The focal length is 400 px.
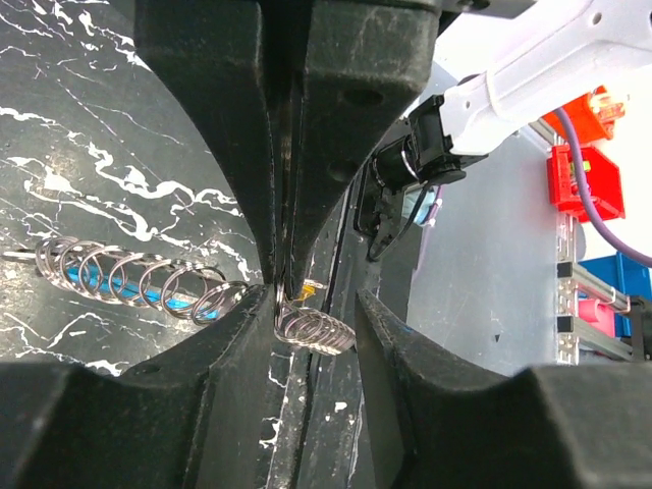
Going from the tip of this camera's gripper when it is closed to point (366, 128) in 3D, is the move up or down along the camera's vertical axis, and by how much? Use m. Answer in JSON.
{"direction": "up", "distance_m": 0.043}

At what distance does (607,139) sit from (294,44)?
9.280 ft

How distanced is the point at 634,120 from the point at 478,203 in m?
2.350

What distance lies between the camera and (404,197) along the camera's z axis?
54.6 centimetres

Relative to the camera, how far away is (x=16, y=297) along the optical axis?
29.8cm

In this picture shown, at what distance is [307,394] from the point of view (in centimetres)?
42.9

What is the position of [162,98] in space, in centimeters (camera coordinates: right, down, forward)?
(-15.3, -14.7, 38.9)

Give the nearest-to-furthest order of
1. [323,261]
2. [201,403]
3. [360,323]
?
[201,403] → [360,323] → [323,261]

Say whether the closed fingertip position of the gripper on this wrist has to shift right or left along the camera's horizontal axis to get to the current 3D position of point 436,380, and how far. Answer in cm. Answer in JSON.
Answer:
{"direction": "right", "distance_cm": 2.1}

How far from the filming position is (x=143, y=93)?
1.247 feet

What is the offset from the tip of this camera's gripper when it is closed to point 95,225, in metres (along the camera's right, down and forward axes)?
(-0.188, -0.037, 0.188)

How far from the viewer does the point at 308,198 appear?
114 millimetres

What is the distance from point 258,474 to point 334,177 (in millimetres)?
363

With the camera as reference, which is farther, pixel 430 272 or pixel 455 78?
pixel 455 78

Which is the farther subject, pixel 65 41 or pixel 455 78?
pixel 455 78

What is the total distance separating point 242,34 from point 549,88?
1.092 ft

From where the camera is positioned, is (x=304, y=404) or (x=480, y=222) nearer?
(x=304, y=404)

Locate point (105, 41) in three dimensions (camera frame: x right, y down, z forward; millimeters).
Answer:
(-199, -193, 369)

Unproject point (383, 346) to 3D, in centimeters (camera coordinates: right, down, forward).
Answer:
(1.4, 2.2, 8.8)

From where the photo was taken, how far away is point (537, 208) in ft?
2.533

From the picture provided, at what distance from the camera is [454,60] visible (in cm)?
68.8

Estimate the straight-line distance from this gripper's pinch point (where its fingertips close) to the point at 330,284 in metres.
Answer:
0.322

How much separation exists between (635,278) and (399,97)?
85.76 inches

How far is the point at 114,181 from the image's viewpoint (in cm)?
35.2

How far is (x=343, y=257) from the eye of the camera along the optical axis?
0.484 metres

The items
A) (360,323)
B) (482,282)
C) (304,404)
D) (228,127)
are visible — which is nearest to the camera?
(228,127)
